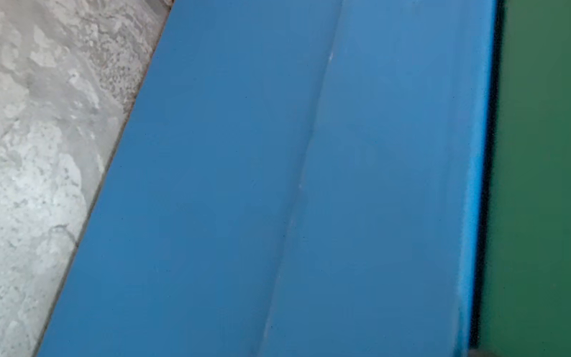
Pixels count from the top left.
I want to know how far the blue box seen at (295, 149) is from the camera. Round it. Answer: 14 centimeters
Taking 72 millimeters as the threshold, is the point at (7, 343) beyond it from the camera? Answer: yes
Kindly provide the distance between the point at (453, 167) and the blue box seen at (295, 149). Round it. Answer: 4 centimeters
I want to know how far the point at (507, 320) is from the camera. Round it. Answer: 11 centimeters
